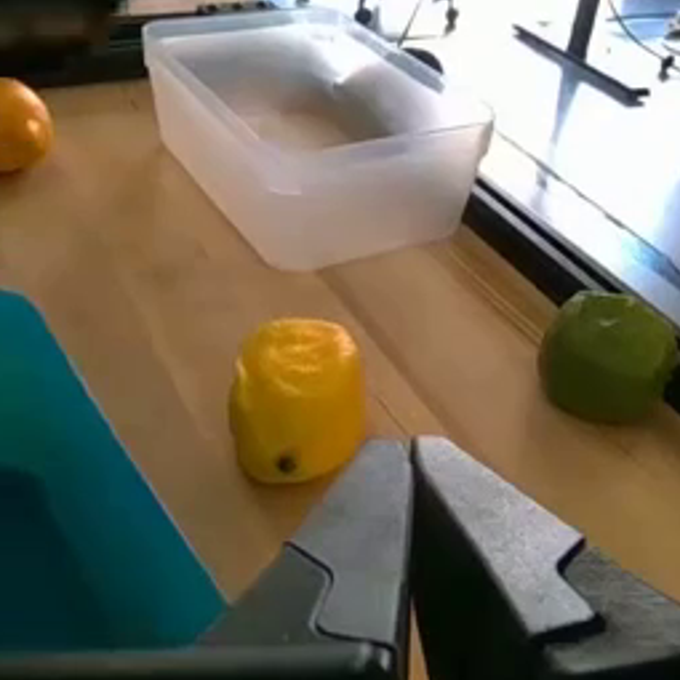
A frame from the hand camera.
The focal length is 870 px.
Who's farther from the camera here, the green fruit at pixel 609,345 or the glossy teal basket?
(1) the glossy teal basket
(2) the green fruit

2

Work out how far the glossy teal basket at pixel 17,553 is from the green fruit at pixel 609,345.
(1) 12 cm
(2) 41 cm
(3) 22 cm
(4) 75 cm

3

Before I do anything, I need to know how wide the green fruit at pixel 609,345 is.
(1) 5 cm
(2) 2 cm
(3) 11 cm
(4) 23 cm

1

